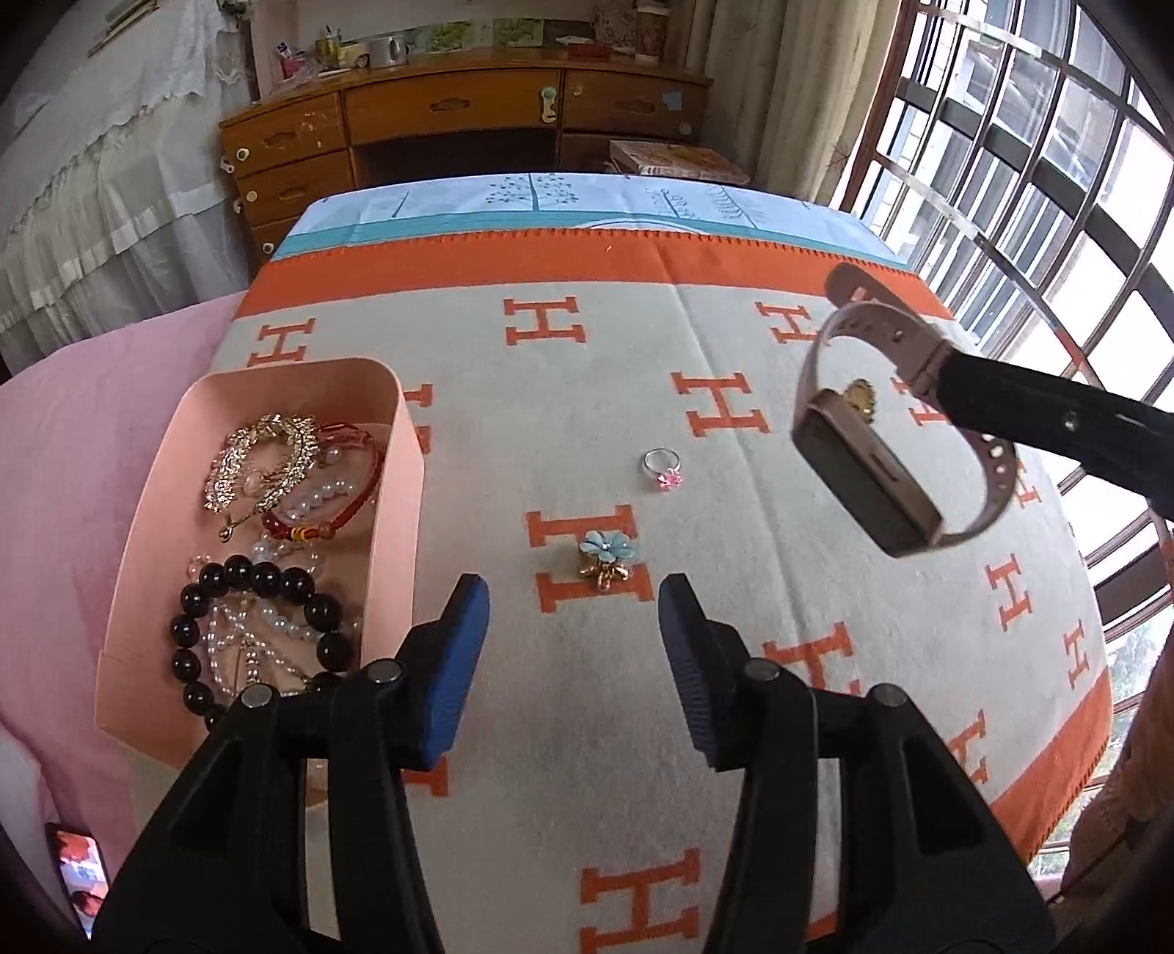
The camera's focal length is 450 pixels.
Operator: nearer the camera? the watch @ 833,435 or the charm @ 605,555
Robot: watch
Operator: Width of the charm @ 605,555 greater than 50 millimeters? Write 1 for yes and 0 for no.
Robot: 0
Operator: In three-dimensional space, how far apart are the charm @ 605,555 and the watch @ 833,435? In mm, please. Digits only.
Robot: 104
